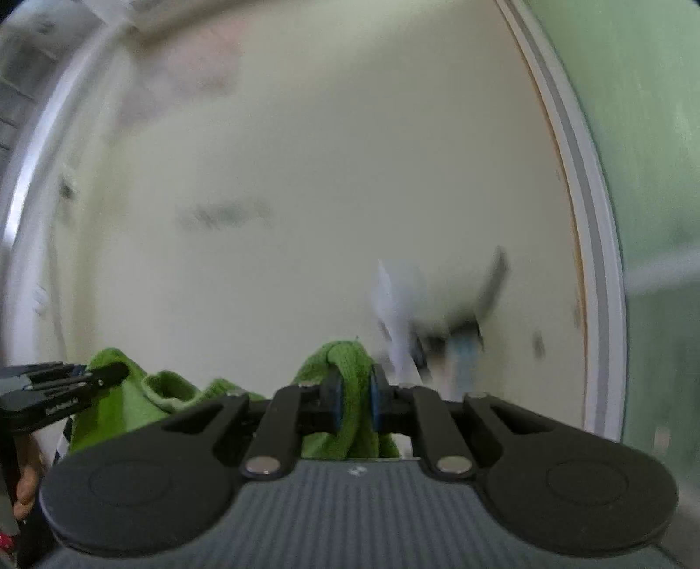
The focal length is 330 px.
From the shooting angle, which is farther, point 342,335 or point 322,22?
point 322,22

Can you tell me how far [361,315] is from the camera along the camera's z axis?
57.6 cm

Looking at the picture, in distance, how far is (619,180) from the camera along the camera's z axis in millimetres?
427

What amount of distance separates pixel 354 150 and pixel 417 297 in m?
0.339

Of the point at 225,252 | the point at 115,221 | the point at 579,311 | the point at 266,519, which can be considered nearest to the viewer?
the point at 266,519

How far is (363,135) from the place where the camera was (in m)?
0.636

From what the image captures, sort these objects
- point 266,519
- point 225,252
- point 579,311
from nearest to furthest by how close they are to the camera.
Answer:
point 266,519, point 579,311, point 225,252

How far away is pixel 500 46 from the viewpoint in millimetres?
633

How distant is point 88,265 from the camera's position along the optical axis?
0.726 m

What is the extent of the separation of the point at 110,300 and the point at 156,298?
0.650 ft

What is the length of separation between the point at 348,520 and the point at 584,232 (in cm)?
63.9

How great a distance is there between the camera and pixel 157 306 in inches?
25.82

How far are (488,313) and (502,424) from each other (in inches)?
19.64

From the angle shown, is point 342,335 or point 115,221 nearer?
point 342,335

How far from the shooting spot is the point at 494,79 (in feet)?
2.029

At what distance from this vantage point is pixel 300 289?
0.602m

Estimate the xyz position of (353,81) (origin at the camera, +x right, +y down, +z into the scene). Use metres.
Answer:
(-0.017, -0.509, 0.667)

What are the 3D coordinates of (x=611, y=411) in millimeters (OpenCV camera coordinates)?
(386, 183, 364)

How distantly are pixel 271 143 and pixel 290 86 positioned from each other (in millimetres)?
189

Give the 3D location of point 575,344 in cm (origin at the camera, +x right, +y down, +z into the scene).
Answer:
(38.6, 9.3, 48.6)

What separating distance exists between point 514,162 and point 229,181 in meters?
0.625

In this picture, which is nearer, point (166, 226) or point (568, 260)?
point (568, 260)

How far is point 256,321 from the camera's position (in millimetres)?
607
